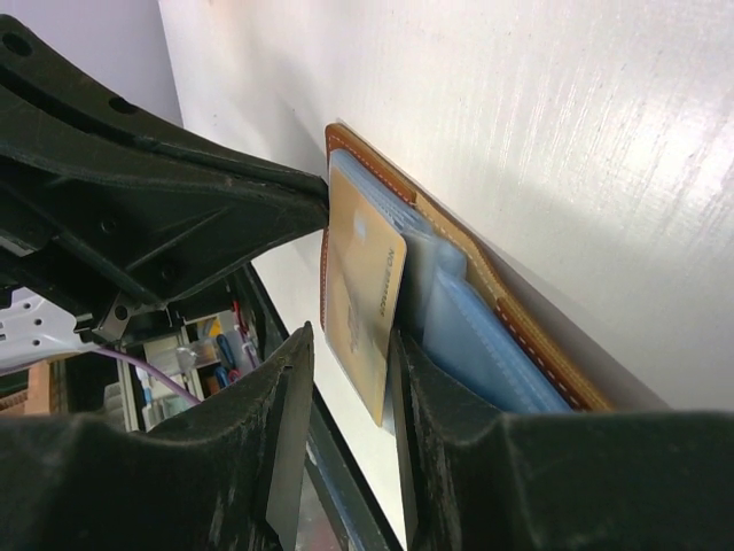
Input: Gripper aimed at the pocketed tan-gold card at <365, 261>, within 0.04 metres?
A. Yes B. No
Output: A.
